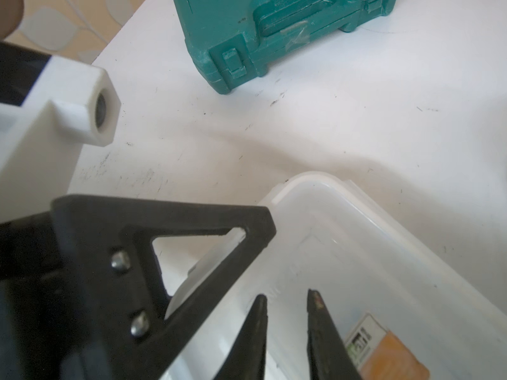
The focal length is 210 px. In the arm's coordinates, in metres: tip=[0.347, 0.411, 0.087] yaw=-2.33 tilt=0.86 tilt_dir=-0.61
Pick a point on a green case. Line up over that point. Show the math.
Green case: at (271, 40)
Spot straight below the gripper: (300, 295)
Gap right in the picture ~ -0.025 m
Gap up in the picture ~ 0.234 m
Picture right, in the arm's axes = (cos(yaw), sin(yaw)) = (cos(-2.33), sin(-2.33)) = (-0.688, -0.725)
Picture up, in the arm's axes = (-sin(yaw), cos(yaw)) = (0.725, -0.688)
Move = gap right * picture right + gap up * picture up = -0.025 * (-0.688, -0.725) + 0.234 * (0.725, -0.688) = (0.187, -0.143) m
New position = tip + move = (0.347, 0.411) + (0.187, -0.143) = (0.534, 0.268) m
Length of the move = sqrt(0.187**2 + (-0.143)**2) = 0.235 m
Lined up already (within 0.02 m)? 0.235 >= 0.02, so no
